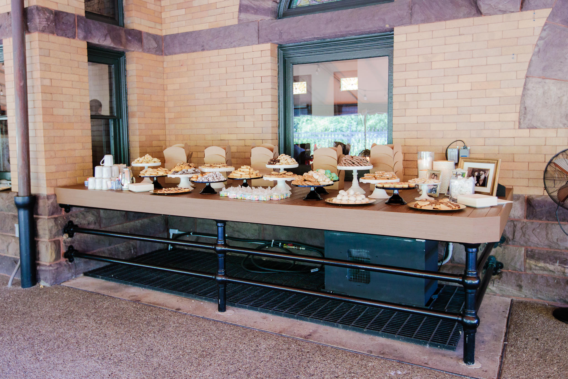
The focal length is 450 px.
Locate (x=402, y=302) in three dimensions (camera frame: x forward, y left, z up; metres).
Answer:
(4.15, -1.08, -1.03)

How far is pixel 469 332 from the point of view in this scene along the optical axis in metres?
3.20

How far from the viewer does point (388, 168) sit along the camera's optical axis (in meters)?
4.66

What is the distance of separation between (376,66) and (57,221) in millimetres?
4055

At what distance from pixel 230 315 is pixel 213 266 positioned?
1.51m

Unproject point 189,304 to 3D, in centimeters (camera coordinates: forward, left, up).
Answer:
(448, 94, -113)

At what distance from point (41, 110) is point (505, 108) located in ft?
15.7

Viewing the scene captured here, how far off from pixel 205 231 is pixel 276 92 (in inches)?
82.2

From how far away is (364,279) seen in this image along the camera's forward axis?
14.2 feet

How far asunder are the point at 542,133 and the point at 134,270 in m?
4.74

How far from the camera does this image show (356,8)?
5.11 meters

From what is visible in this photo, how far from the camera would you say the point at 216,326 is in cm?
396

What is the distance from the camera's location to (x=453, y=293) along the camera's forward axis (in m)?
4.60

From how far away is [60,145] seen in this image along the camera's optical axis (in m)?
5.10

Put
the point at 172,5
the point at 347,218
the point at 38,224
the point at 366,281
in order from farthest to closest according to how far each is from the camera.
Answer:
the point at 172,5
the point at 38,224
the point at 366,281
the point at 347,218

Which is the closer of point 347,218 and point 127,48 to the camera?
point 347,218

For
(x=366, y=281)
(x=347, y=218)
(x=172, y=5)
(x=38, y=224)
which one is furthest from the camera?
(x=172, y=5)

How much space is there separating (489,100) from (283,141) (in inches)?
98.6

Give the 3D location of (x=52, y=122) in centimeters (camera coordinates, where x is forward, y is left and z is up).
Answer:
(500, 254, 73)

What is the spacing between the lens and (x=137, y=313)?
4.27 m

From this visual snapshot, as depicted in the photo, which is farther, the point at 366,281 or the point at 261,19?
the point at 261,19

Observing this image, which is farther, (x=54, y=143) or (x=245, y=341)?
(x=54, y=143)

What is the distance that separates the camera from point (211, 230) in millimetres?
6141
